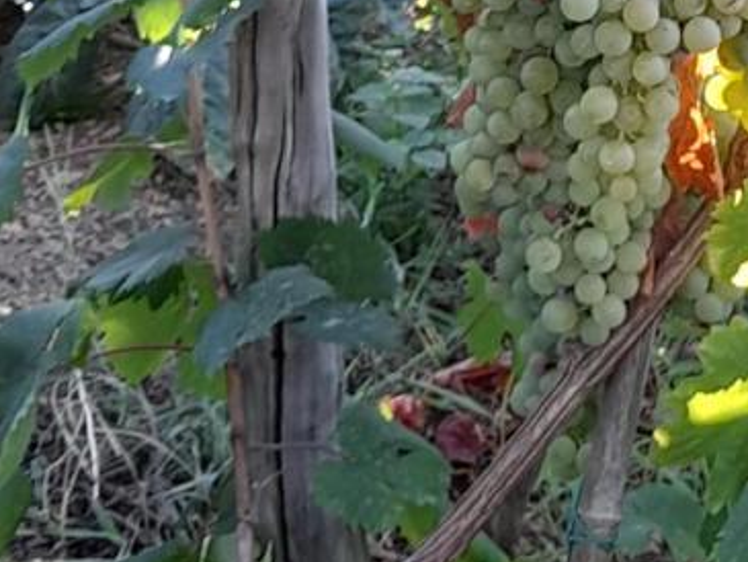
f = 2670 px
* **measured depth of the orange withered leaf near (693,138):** 105 cm
